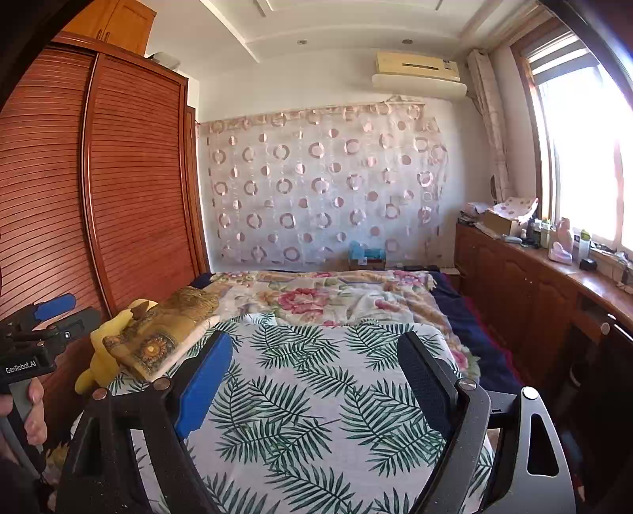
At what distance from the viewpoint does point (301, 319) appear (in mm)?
1007

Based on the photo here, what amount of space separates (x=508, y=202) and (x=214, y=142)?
2.514 metres

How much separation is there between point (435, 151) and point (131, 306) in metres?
2.211

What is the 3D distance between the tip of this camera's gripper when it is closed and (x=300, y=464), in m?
0.221

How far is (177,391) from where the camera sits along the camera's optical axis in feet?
0.236

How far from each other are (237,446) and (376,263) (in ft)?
5.785

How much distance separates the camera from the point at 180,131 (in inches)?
42.49

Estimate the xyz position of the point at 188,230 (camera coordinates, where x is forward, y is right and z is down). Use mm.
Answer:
(1283, -721, -238)

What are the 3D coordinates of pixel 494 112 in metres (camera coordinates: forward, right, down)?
(1.232, 1.372, -1.227)

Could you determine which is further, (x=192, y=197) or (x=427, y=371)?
(x=192, y=197)

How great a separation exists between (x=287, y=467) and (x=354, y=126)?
210.9 centimetres

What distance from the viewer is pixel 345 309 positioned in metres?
1.070

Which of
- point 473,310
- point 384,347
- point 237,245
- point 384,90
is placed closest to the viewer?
point 384,347

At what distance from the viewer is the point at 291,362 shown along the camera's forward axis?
42.0 cm

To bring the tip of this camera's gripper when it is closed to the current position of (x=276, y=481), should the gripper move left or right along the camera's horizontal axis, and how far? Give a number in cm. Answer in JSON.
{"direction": "left", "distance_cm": 4.6}

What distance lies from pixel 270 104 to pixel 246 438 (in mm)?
2284

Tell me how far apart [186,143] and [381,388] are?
58.27 inches

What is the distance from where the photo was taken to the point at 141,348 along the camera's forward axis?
1.345 feet

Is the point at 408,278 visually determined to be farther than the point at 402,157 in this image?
No

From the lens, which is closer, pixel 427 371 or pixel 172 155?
pixel 427 371

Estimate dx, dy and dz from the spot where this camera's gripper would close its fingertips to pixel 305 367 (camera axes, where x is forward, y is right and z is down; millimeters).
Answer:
(279, -18, 126)

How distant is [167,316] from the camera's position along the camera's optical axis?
51.3 cm

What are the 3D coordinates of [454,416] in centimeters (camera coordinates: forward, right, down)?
(6.3, 4.6, 4.8)

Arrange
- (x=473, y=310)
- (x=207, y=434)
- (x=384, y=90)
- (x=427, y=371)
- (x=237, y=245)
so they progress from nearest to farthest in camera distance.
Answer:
(x=427, y=371)
(x=207, y=434)
(x=473, y=310)
(x=384, y=90)
(x=237, y=245)

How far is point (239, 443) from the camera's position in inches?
10.33

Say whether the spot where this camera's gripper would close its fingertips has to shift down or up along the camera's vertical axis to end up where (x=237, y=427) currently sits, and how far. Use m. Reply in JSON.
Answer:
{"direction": "down", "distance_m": 0.180}

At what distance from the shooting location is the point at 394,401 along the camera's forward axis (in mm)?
316
